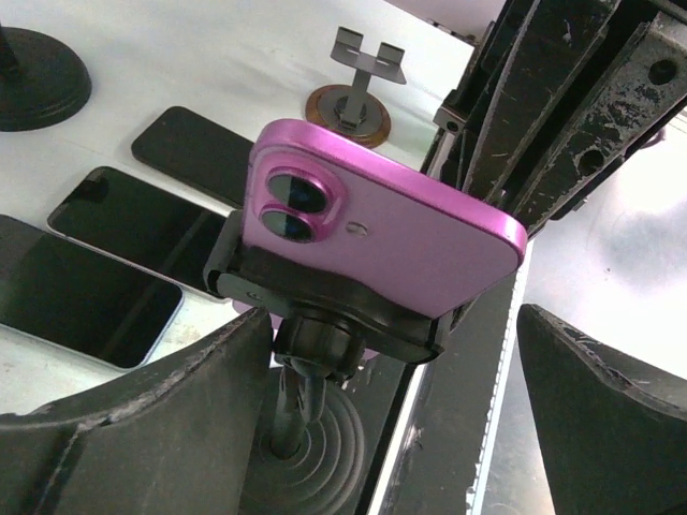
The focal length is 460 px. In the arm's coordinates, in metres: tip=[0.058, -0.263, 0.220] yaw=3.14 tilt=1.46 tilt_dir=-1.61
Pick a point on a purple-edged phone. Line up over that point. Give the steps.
Purple-edged phone: at (349, 214)
Where the gripper would land: (303, 438)
Gap right in the picture: about -0.024 m, ignoring height (the point only appears right of the landing spot because of the viewpoint)
Gap up in the picture: about 0.005 m
Picture right, in the arm's axes = (cos(yaw), sin(yaw)) = (cos(3.14), sin(3.14)) = (-1.000, 0.002)
Picture up, in the arm's axes = (-sin(yaw), cos(yaw)) = (-0.002, -1.000)
Move = gap right * picture right + gap up * picture up = -0.024 * (-1.000, 0.002) + 0.005 * (-0.002, -1.000) = (0.024, -0.005) m
New position = tip + move = (0.058, -0.263) + (0.024, -0.005) = (0.082, -0.268) m
Distance to move = sqrt(0.024^2 + (-0.005)^2) = 0.025 m
Lined up before moving (within 0.02 m)? 0.025 >= 0.02, so no
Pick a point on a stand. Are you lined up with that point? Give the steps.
Stand: at (17, 85)
Where the gripper would land: (303, 438)
Gap right in the picture: about -0.265 m
Gap up in the picture: about 0.262 m
Picture right, in the arm's axes = (cos(yaw), sin(yaw)) = (cos(3.14), sin(3.14)) = (-1.000, 0.002)
Picture up, in the arm's axes = (-sin(yaw), cos(yaw)) = (-0.002, -1.000)
Move = gap right * picture right + gap up * picture up = -0.265 * (-1.000, 0.002) + 0.262 * (-0.002, -1.000) = (0.264, -0.263) m
New position = tip + move = (0.058, -0.263) + (0.264, -0.263) = (0.322, -0.526) m
Distance to move = sqrt(0.264^2 + (-0.263)^2) = 0.373 m
Lined up (within 0.02 m)? 0.373 >= 0.02, so no
